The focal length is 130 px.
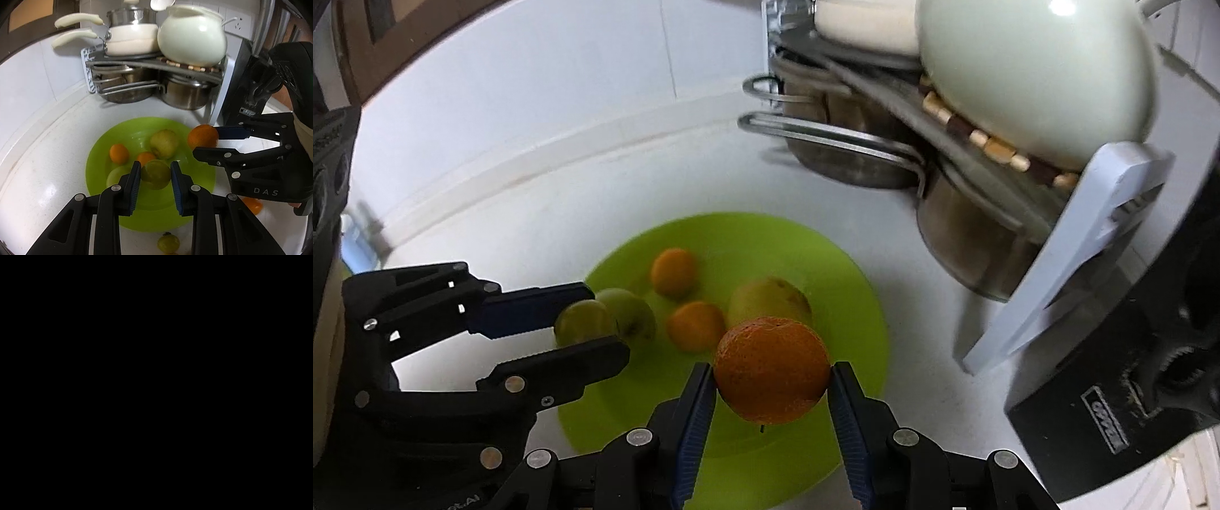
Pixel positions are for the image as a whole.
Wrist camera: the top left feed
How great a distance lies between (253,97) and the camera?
0.672 ft

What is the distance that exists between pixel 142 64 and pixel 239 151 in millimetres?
290

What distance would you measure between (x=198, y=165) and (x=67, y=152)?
0.867 ft

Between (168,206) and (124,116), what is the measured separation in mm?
231

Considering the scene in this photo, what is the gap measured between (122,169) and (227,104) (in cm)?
28.5

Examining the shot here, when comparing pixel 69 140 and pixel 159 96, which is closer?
pixel 69 140

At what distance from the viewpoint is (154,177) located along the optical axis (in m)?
0.104

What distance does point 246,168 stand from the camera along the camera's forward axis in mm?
80

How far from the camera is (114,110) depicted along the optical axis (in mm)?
326

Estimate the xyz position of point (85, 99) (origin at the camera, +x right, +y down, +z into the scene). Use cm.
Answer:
(-23.9, -9.6, 36.9)

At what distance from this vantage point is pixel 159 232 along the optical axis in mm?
129

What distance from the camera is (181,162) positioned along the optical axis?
8.31 inches

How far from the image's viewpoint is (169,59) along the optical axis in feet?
0.781

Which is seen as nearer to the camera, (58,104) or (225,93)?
(225,93)

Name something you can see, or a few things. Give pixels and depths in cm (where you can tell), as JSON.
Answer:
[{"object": "lime-green plate", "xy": [100, 164], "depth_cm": 19.2}, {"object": "small green fruit", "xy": [155, 174], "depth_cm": 10.5}, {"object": "yellow-green apple", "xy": [164, 144], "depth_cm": 19.2}, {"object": "white counter", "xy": [45, 157]}]

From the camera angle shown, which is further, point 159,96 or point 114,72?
point 159,96

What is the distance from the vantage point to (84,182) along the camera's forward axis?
17.7cm

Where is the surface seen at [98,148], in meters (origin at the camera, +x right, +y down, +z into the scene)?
(-0.106, 0.037, 0.211)
